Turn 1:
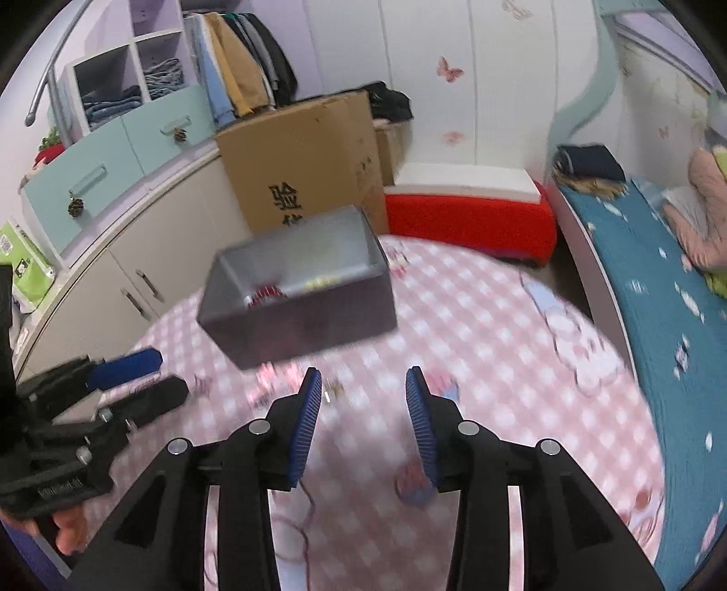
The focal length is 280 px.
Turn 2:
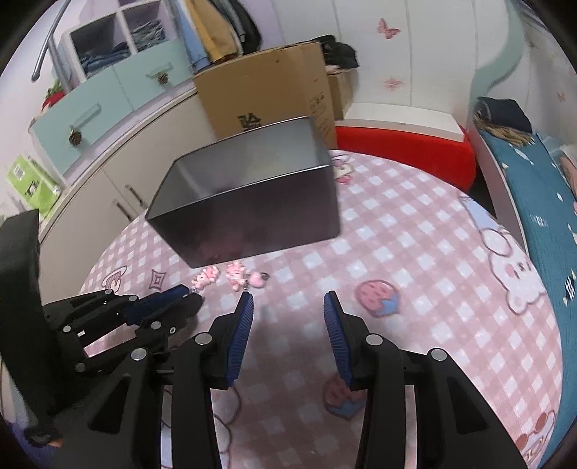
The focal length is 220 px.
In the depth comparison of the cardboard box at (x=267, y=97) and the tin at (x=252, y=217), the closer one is the tin.
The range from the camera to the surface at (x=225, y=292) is 17.0 centimeters.
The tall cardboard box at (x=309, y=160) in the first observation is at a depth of 71.7 centimeters.
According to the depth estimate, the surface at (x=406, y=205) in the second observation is 18.0 centimeters from the camera.
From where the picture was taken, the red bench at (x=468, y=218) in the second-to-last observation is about 110.2 centimeters away.
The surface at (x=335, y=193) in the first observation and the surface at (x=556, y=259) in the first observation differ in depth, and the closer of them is the surface at (x=335, y=193) in the first observation.
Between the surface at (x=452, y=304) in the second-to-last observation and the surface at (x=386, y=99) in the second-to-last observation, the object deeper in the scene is the surface at (x=386, y=99) in the second-to-last observation.
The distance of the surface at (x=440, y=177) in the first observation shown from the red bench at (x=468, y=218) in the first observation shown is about 22.9 centimeters.
